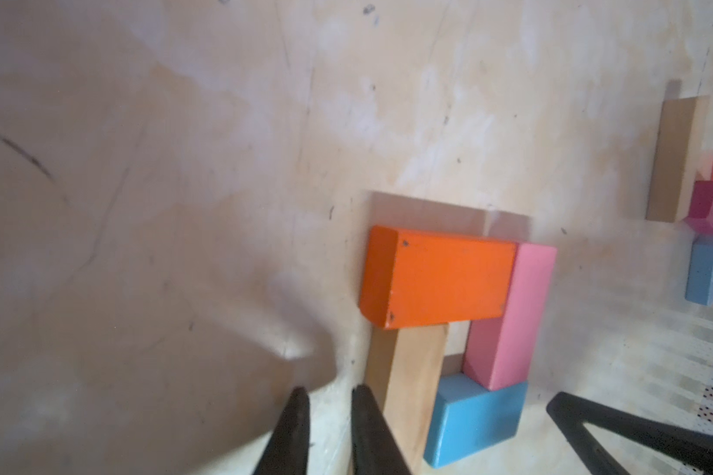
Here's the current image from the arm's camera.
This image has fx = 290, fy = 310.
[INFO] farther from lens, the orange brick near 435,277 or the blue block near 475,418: blue block
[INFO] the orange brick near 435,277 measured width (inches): 1
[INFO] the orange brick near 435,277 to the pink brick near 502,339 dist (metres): 0.05
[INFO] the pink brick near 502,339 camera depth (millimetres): 123
